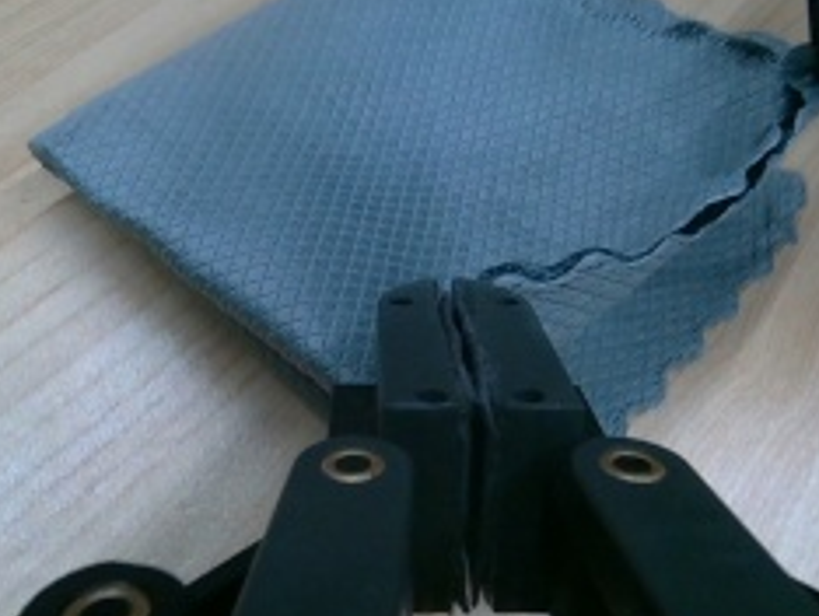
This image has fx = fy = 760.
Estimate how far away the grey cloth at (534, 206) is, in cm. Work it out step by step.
Actual size ≈ 13.2 cm
Edge pixels: (169, 60), (740, 289)
Apparent size = √((740 − 169)² + (289 − 60)²) = 615 px
Distance = focal length × actual size / apparent size = 760 × 13.2 / 615 = 16.3 cm
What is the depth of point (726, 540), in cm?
6.1
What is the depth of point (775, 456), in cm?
14.4
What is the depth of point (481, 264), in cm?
14.7
